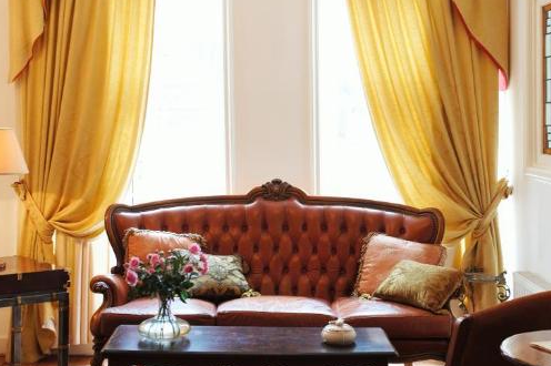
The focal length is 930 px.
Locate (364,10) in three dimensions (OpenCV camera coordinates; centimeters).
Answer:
(58, -111, 594)

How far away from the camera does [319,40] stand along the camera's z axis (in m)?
6.08

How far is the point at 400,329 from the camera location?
4887mm

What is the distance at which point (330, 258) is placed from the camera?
5701mm

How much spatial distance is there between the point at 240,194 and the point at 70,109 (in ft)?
3.96

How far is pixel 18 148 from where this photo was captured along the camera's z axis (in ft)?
17.2

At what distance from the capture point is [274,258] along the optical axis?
18.8ft

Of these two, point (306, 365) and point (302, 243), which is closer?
point (306, 365)

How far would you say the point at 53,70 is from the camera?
587 centimetres

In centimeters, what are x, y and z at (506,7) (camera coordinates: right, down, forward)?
(148, -113, 589)

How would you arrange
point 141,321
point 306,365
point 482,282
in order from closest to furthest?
point 306,365
point 141,321
point 482,282

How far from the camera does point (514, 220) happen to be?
19.2 feet

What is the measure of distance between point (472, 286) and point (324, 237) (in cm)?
102

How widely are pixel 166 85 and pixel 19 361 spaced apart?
195 cm

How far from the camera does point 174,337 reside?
13.5 ft

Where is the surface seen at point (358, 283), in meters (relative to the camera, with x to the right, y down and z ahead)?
(0.49, 0.59, 5.50)

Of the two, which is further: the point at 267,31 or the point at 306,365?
the point at 267,31

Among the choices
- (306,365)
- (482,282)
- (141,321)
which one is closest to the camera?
(306,365)

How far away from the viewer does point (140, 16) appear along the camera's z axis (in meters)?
5.90

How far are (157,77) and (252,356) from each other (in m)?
2.63

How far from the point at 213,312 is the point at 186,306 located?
0.52 feet

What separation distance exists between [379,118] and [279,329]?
2010 millimetres
